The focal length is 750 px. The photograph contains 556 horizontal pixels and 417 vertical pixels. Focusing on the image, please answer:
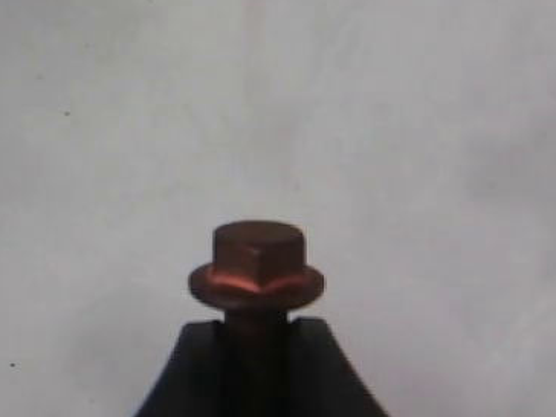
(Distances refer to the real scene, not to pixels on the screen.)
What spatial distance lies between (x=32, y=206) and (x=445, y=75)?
0.166m

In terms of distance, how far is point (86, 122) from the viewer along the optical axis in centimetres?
28.9

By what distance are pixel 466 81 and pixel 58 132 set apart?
156 millimetres

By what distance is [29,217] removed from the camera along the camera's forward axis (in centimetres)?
29.7

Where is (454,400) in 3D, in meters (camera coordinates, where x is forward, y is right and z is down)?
(0.293, 0.066, 0.071)

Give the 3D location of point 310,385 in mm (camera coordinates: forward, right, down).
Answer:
(96, 4, 22)

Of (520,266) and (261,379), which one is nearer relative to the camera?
(261,379)

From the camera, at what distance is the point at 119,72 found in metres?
0.285

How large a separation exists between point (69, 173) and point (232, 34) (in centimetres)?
8.4

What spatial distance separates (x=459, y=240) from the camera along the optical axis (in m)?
0.284

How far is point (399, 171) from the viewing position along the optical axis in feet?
0.926

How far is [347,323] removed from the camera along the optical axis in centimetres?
29.2

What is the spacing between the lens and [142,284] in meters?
0.297

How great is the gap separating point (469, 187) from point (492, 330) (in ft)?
0.177

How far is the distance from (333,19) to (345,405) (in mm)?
207

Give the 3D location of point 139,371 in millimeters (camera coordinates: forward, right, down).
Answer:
(302, -54, 64)

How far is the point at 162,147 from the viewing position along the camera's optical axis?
288 mm

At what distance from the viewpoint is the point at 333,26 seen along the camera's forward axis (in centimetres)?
27.6

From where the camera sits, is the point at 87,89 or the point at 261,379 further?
the point at 87,89
